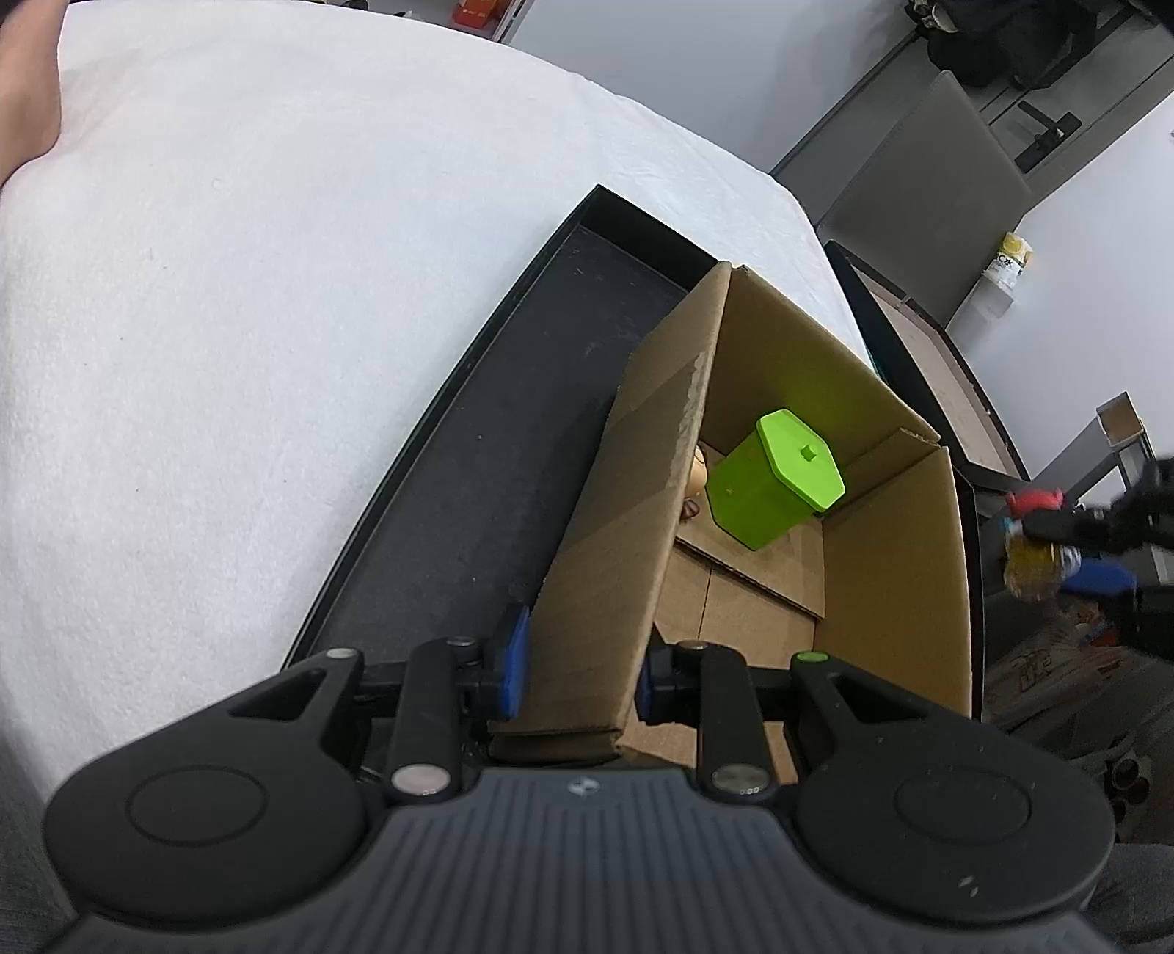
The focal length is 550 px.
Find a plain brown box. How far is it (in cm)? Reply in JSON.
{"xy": [632, 470], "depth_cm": 16.4}
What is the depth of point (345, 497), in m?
0.19
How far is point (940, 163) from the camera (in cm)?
60.8
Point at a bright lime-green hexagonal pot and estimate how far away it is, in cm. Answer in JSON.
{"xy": [778, 481], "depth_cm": 22.6}
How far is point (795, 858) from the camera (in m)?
0.05
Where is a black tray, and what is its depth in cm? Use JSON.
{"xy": [470, 470], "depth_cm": 21.8}
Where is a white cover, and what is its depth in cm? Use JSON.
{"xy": [257, 331], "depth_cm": 19.7}
